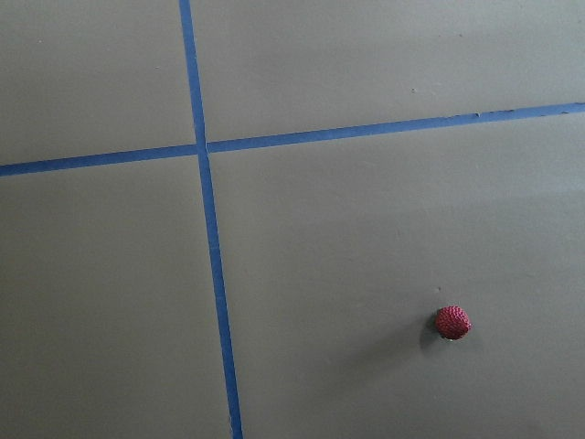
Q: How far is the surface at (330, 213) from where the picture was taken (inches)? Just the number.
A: 15.6
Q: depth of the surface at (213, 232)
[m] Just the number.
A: 0.389
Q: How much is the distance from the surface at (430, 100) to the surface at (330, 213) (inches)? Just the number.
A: 5.7
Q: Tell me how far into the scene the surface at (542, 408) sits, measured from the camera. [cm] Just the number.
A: 40.5
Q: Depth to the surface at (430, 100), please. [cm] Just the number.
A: 40.3
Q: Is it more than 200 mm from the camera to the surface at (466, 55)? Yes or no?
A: Yes
